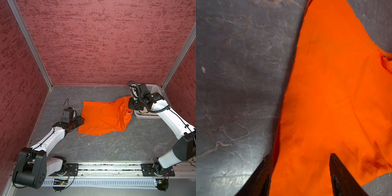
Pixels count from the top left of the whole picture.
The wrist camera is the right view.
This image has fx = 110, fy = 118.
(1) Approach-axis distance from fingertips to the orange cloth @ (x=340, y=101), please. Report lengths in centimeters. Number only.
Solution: 10.9
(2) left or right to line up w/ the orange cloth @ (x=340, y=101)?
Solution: right
